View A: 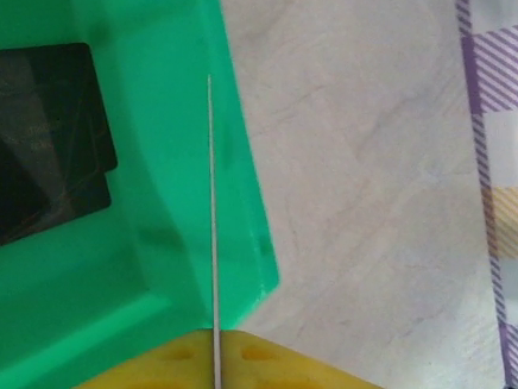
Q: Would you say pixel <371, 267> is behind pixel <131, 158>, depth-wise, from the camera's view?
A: yes
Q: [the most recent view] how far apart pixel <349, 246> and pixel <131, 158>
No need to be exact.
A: 0.20 m or so.
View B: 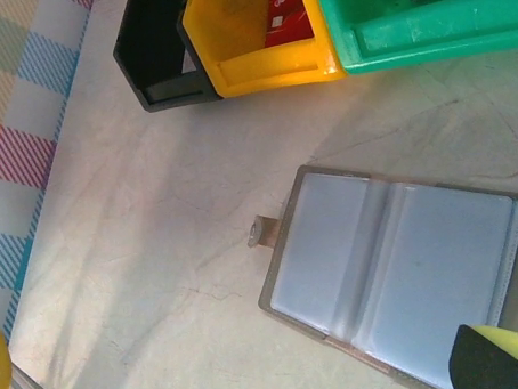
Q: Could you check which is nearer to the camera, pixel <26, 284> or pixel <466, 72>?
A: pixel <466, 72>
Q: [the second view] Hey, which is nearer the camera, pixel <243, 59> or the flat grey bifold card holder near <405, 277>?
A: The flat grey bifold card holder near <405, 277> is nearer.
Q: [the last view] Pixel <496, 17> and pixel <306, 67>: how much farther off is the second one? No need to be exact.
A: 0.08 m, approximately.
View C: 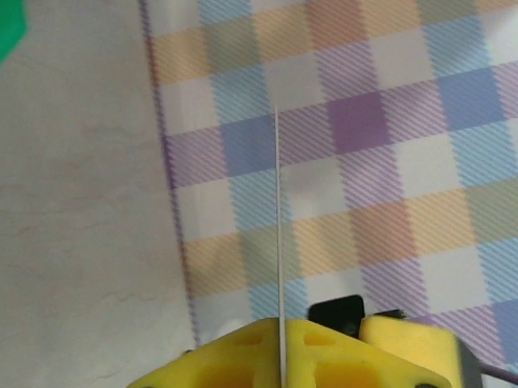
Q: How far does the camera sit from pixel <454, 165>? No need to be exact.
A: It's roughly 0.61 m from the lens.
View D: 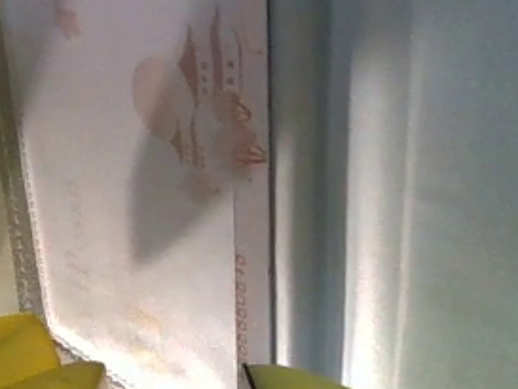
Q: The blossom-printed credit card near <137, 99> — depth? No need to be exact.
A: 0.11 m or so.
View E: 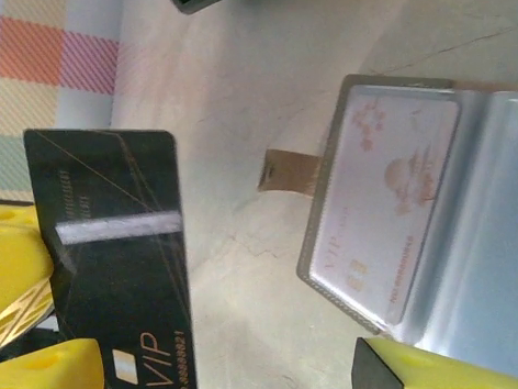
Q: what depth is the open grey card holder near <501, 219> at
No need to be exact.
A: Depth: 0.14 m.
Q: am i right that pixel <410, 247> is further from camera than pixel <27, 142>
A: yes
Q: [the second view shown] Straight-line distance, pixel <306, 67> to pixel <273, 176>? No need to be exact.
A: 0.09 m
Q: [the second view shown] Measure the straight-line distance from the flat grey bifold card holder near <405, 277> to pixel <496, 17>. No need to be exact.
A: ~0.13 m
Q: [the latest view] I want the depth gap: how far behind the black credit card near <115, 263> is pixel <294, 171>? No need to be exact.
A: That's about 0.11 m.
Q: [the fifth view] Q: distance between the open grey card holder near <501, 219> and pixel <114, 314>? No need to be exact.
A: Around 0.12 m, point to point.
